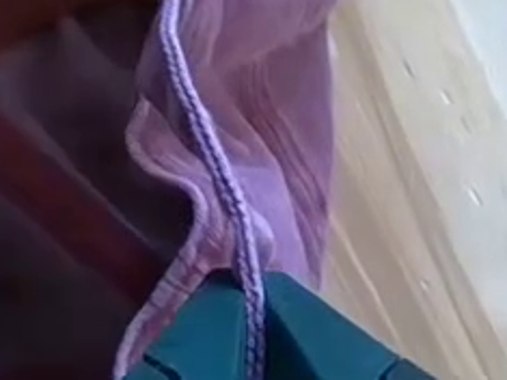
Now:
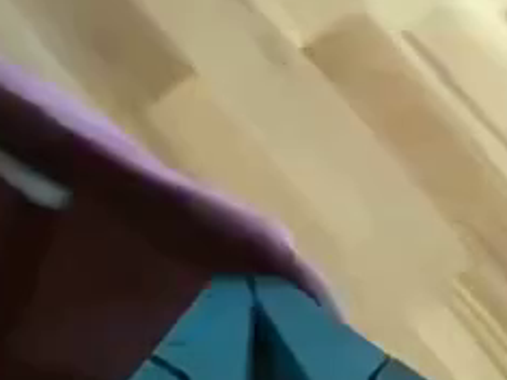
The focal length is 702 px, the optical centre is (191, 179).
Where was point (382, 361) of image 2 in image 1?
on the gripper
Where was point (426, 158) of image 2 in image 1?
out of view
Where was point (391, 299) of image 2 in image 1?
out of view
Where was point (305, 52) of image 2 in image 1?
out of view
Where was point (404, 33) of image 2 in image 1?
out of view
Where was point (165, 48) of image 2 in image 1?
out of view
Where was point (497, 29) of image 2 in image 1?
out of view
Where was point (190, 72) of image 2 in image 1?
out of view
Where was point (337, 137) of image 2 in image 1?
out of view
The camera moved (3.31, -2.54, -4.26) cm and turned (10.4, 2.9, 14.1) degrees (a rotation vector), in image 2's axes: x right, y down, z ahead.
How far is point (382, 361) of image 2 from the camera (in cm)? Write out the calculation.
Match in image 1: it moves with the camera, so can't triangulate
Depth ≈ 7.4 cm
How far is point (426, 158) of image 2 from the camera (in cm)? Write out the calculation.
Match in image 1: out of view, so can't triangulate
Depth ≈ 30.3 cm
